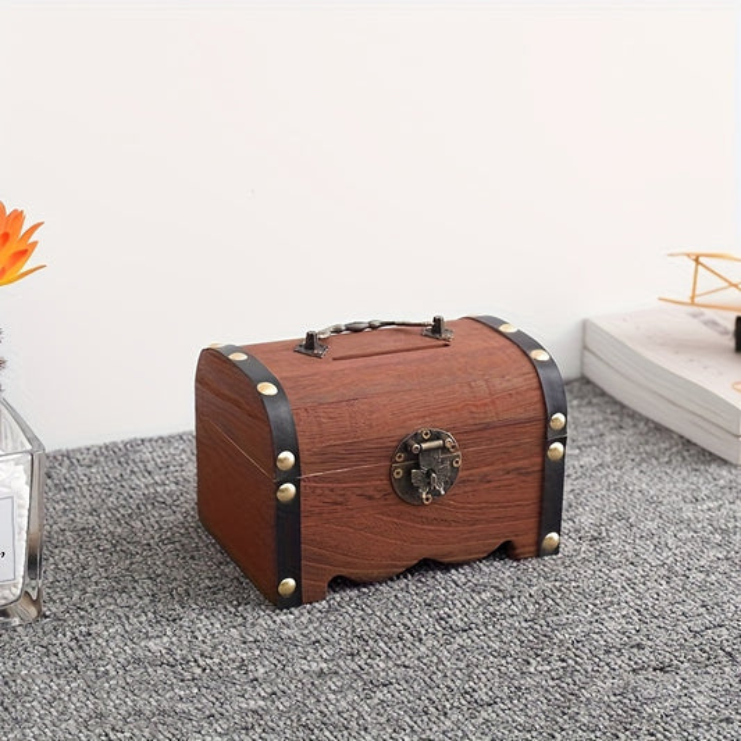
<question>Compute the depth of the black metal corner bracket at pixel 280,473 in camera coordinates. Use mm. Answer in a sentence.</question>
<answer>Relative to the camera, the black metal corner bracket at pixel 280,473 sits at a depth of 972mm.</answer>
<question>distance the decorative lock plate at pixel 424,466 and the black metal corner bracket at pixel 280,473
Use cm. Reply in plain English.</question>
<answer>Straight-line distance, the decorative lock plate at pixel 424,466 to the black metal corner bracket at pixel 280,473: 7.2cm.</answer>
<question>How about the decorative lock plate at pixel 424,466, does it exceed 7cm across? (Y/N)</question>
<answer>N</answer>
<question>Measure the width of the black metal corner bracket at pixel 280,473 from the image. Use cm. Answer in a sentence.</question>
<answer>Side to side, the width of the black metal corner bracket at pixel 280,473 is about 1.2cm.</answer>
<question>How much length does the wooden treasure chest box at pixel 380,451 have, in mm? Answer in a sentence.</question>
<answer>The physical length of the wooden treasure chest box at pixel 380,451 comes to roughly 174mm.</answer>
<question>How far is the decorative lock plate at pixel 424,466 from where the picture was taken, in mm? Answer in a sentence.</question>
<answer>The camera sees the decorative lock plate at pixel 424,466 at a depth of 999mm.</answer>
